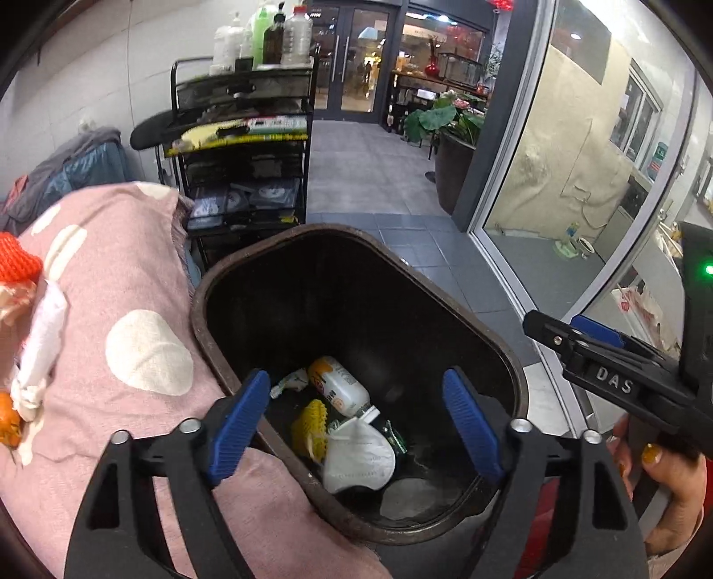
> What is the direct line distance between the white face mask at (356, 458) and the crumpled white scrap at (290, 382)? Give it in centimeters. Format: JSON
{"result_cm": 18.8}
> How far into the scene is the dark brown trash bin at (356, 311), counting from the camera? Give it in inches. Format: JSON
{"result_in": 14.7}
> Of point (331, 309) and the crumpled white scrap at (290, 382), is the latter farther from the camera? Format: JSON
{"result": true}
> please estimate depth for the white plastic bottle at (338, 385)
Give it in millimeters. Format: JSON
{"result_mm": 436}
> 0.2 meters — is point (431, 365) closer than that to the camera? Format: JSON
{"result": false}
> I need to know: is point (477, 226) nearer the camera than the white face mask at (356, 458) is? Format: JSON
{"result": false}
